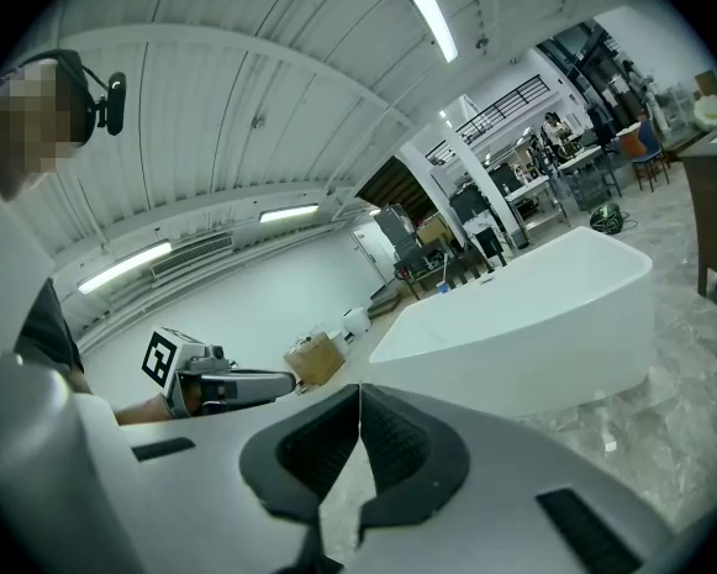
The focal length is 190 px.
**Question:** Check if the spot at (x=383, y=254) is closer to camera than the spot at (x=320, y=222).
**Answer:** No.

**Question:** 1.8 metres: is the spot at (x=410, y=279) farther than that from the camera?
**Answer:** Yes.

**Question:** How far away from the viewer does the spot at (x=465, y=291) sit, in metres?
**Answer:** 1.13 metres.

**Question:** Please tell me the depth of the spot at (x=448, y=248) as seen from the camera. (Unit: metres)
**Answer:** 2.94 metres.

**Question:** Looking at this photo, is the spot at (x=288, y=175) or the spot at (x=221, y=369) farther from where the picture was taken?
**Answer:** The spot at (x=288, y=175).

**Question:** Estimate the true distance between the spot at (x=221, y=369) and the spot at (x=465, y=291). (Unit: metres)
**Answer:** 1.29 metres.

